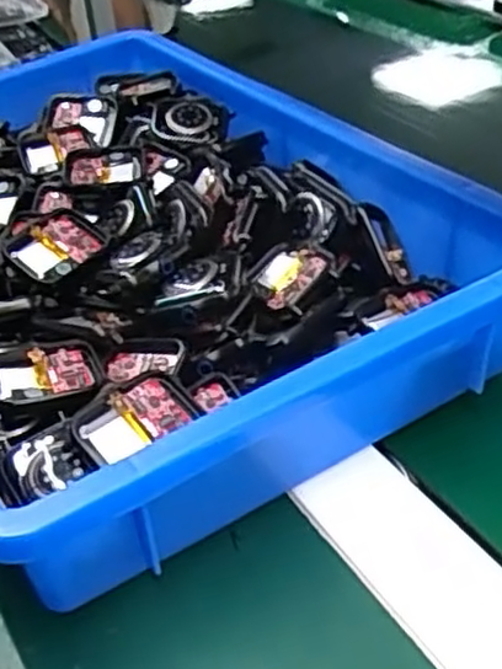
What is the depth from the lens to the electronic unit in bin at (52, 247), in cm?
39.8
